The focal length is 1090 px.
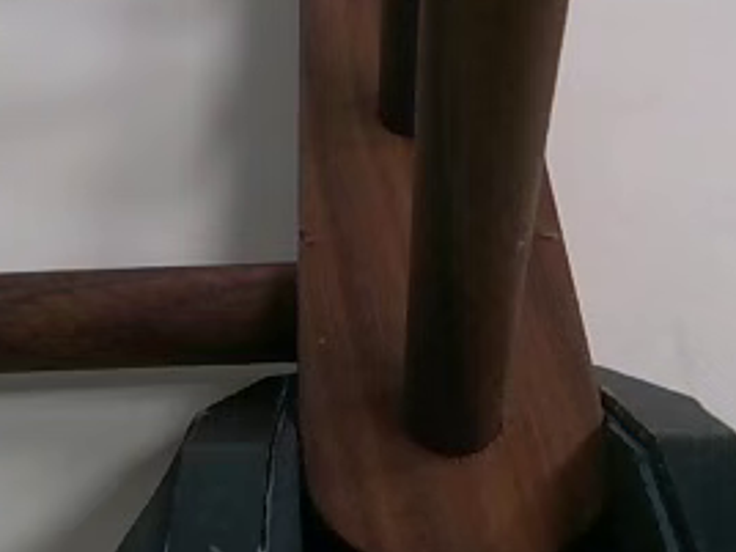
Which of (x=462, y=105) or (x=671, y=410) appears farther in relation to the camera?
(x=671, y=410)

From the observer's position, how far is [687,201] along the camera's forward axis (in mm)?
127

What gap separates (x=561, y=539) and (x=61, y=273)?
54mm

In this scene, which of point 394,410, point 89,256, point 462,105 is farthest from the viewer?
point 89,256

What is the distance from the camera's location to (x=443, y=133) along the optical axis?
0.064 metres

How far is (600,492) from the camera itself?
0.079m

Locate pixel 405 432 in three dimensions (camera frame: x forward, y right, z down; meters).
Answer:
(0.082, 0.003, 0.012)

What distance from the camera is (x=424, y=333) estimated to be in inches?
2.95

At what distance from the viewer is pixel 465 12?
0.195ft

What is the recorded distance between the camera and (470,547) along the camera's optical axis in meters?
0.075

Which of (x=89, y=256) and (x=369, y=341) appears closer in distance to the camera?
(x=369, y=341)

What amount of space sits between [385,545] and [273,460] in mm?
11

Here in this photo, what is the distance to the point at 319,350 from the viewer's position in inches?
3.44

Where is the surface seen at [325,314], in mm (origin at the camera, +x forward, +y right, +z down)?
(90, -4, 3)

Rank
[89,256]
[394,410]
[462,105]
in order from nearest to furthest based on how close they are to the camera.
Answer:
[462,105] → [394,410] → [89,256]

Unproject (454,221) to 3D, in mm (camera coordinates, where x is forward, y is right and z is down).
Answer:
(68, 5, -3)

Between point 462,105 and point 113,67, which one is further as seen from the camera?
point 113,67

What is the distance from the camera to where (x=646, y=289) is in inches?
4.65

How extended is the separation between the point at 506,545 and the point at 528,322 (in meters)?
0.021

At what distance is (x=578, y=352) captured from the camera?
0.287 feet

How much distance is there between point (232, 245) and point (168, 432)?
27mm
